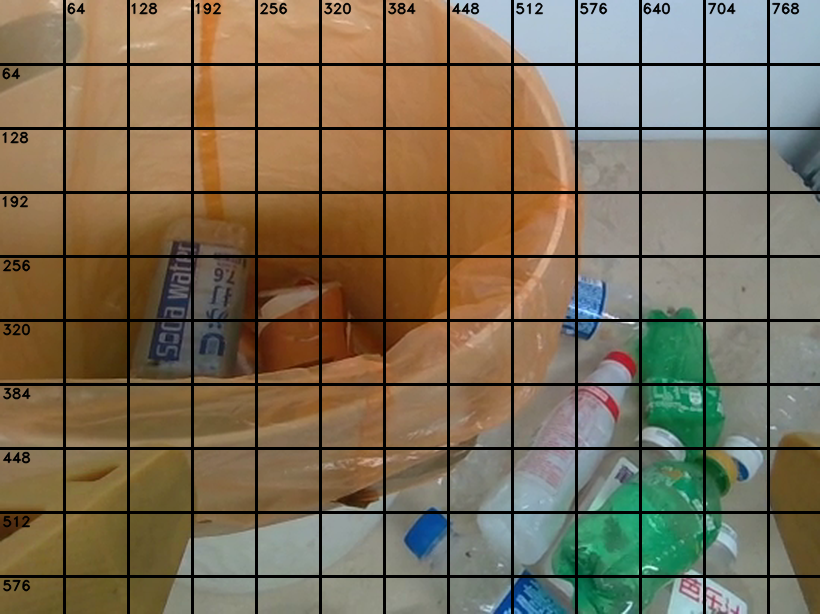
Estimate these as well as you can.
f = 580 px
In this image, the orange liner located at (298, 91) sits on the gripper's left.
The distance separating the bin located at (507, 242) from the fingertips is 13 centimeters.
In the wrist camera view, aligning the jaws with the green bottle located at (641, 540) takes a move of 10 centimeters to the right and 24 centimeters down.
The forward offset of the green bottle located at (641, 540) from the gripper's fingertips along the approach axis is 17 centimeters.
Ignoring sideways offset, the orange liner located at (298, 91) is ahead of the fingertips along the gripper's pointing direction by 29 centimeters.
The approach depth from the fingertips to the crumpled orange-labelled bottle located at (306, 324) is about 24 centimeters.
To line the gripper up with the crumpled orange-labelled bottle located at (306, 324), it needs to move 11 centimeters to the left.
